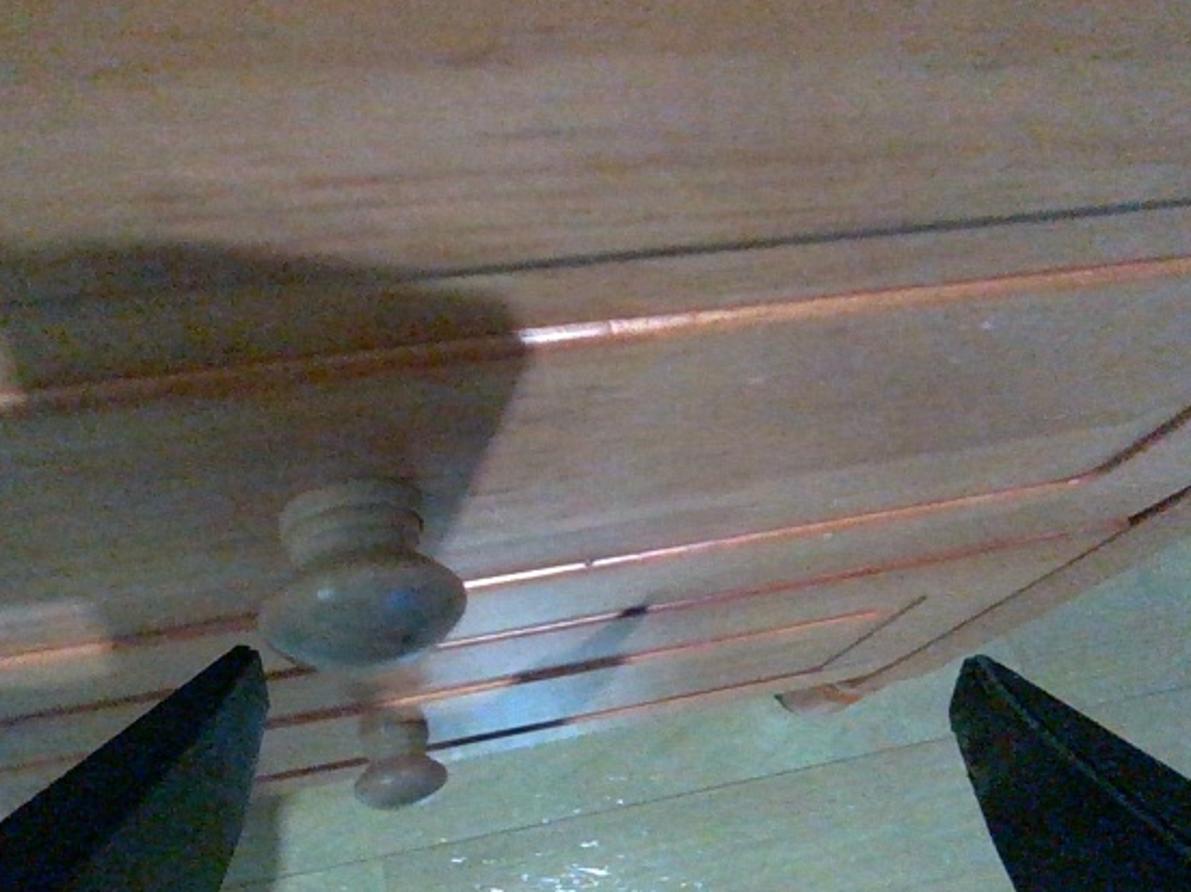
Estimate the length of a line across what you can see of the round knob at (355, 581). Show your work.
Physical size ~ 1.8 cm
Edge pixels: (337, 487), (373, 667)
Size in the image = sqrt((373 - 337)**2 + (667 - 487)**2) = 184 px
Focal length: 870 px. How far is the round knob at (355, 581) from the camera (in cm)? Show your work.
Depth = focal length * physical size / size in the image = 870 * 1.8 / 184 = 8.5 cm
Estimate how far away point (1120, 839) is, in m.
0.076
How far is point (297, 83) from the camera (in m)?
0.051
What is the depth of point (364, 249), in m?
0.061
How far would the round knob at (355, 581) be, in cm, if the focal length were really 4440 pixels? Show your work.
Depth = focal length * physical size / size in the image = 4440 * 1.8 / 184 = 43.4 cm
